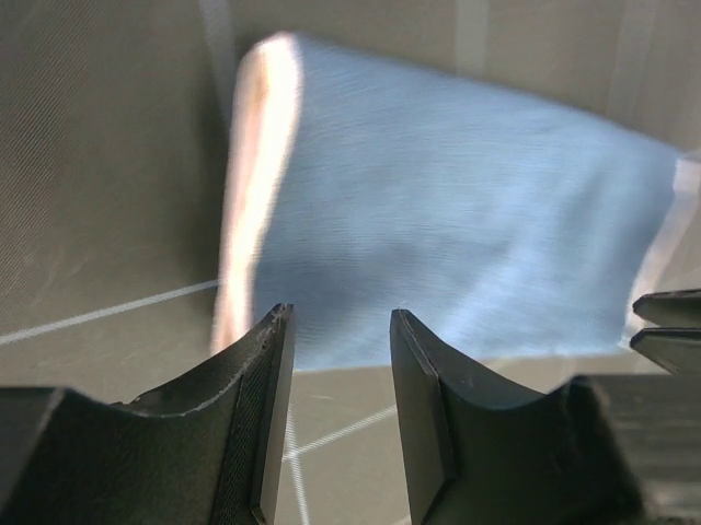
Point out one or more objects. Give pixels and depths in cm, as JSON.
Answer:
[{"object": "blue towel", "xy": [438, 208], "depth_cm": 19.1}]

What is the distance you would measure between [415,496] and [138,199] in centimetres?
12.6

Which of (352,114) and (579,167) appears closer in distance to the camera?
(352,114)

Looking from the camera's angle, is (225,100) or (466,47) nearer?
(225,100)

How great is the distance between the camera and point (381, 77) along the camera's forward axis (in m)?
0.164

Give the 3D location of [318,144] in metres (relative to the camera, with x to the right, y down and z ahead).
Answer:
(-0.012, -0.045, 0.160)

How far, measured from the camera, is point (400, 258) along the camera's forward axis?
192 mm

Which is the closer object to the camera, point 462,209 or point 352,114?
point 352,114

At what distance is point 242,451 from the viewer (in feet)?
0.255

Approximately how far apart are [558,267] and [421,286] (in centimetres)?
9.0

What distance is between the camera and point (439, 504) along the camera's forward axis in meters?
0.078

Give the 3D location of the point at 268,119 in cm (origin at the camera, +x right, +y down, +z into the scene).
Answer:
(-2.8, -4.9, 14.4)

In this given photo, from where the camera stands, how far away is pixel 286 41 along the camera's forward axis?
0.144 m

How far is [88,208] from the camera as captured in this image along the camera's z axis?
141 millimetres

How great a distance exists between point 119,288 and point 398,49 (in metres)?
0.139

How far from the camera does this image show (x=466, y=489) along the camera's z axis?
6.6 centimetres

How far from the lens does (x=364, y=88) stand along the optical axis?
0.161 m

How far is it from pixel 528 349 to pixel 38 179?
0.241m
